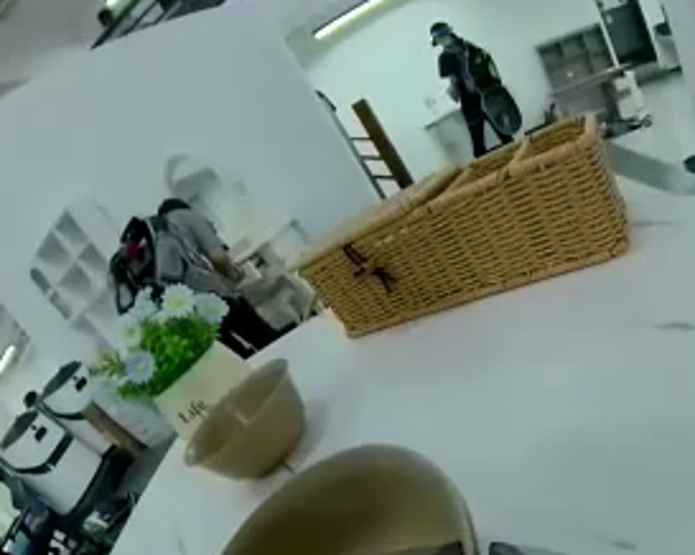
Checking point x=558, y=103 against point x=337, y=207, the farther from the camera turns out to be point x=558, y=103.
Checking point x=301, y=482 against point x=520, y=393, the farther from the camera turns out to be point x=520, y=393.
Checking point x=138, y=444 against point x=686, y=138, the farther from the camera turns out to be point x=138, y=444.
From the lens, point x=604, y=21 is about 345 centimeters away.
